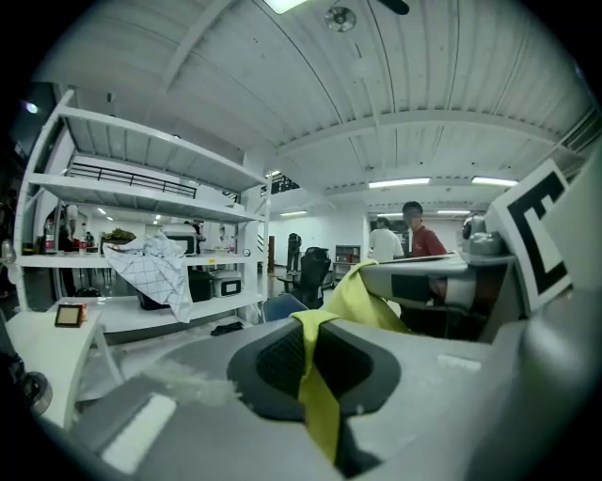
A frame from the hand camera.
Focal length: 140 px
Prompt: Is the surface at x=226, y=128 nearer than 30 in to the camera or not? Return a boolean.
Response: False

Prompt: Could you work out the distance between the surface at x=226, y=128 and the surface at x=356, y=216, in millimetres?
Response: About 4083 mm

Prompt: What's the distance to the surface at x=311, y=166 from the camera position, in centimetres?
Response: About 272.1 cm

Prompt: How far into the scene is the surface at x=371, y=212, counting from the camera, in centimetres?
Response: About 485.3 cm

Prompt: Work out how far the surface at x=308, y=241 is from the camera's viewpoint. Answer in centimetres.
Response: About 518.0 cm

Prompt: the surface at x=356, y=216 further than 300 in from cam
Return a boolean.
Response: False

